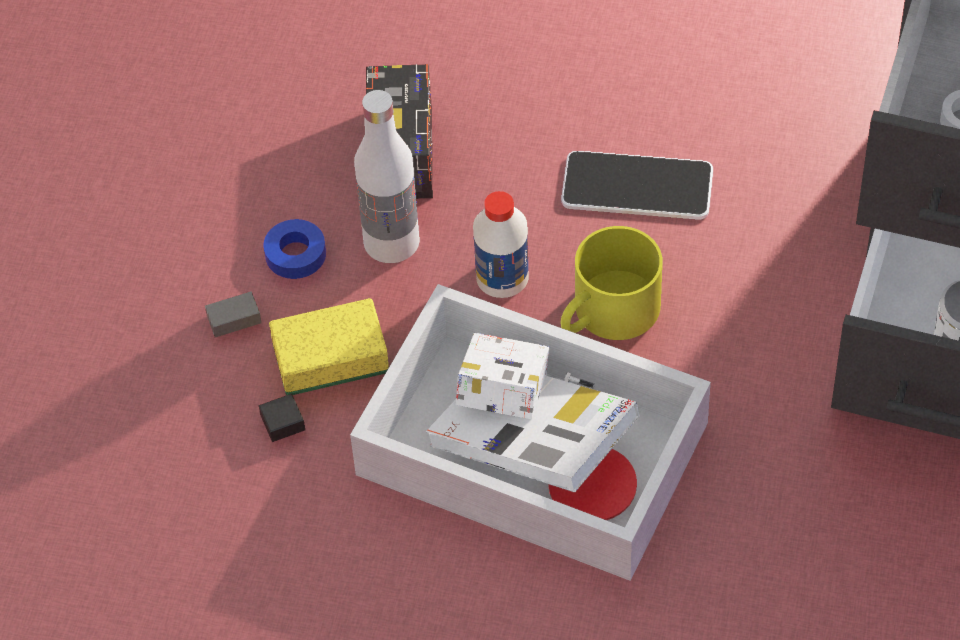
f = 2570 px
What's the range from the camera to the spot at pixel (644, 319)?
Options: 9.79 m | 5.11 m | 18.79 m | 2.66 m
2.66 m

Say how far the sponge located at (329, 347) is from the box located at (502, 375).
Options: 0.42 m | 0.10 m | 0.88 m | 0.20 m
0.20 m

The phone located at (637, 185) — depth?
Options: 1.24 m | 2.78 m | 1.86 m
2.78 m

